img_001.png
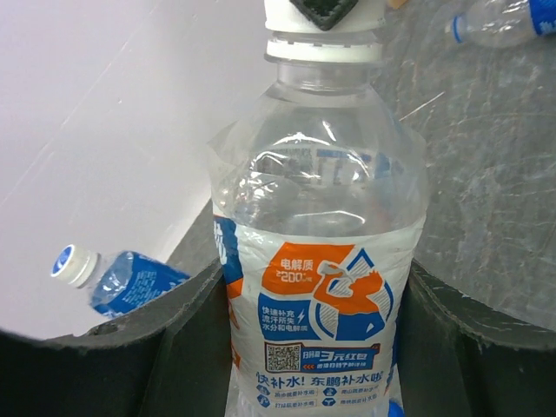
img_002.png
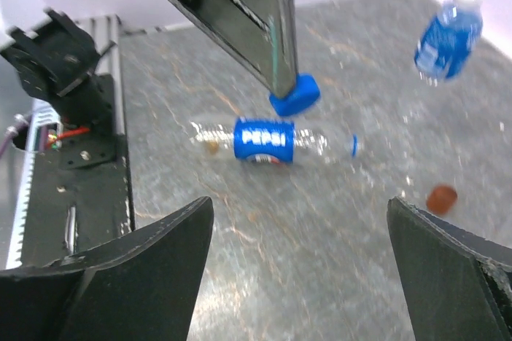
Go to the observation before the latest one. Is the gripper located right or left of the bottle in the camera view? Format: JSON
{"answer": "right"}
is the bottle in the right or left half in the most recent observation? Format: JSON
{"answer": "right"}
